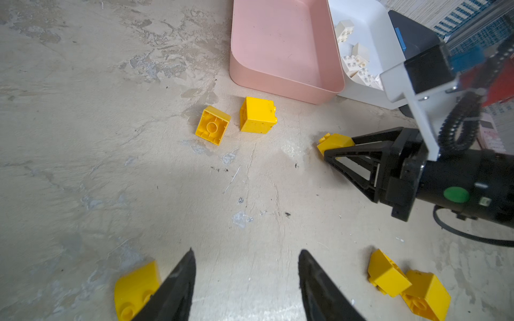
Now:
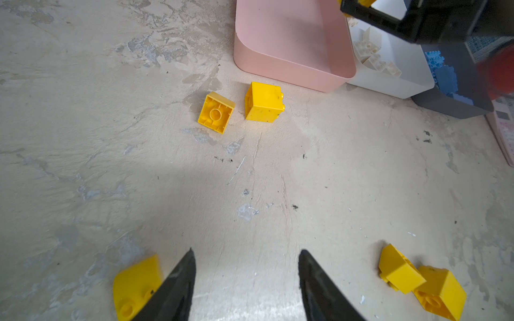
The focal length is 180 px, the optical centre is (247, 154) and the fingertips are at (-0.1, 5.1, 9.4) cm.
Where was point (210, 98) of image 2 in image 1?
[207, 113]
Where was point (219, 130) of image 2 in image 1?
[216, 141]
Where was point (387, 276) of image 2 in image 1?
[375, 280]
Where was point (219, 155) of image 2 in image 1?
[215, 165]
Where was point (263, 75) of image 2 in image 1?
[257, 89]
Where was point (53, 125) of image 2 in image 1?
[59, 138]
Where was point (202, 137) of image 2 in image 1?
[199, 149]
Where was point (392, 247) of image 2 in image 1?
[381, 251]
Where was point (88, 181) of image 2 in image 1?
[91, 191]
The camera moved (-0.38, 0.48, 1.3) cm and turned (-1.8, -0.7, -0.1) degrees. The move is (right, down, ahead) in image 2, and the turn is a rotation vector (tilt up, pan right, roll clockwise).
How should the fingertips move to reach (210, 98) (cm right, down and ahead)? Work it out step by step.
Same point in image 1: (207, 113)
Lens distortion: small
With the camera's turn undone = (207, 113) rotated by (1.8, 0.7, 0.1) degrees = (209, 107)
Shift in y = 107 − 98 = 9 px, too small to triangulate
Depth ≈ 19.7 cm
Right of the camera ≈ -4.0 cm
Down from the camera ≈ -5.7 cm
From the fingertips = (right, down, depth) − fingertips = (-4.0, -5.7, 19.7) − (-0.1, 5.1, 9.4) = (-3.9, -10.8, 10.3) cm
Between the fingers? no
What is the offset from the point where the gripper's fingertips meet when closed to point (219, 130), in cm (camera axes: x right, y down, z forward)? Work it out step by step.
Same point in image 1: (216, 141)
Lens distortion: small
With the camera's turn undone = (216, 141) rotated by (1.8, 0.7, 0.1) degrees = (218, 135)
Shift in y = 135 − 130 = 5 px, too small to triangulate
Depth ≈ 20.7 cm
Right of the camera ≈ -3.1 cm
Down from the camera ≈ -2.6 cm
From the fingertips = (right, down, depth) − fingertips = (-3.1, -2.6, 20.7) − (-0.1, 5.1, 9.4) = (-3.0, -7.7, 11.3) cm
Between the fingers? no
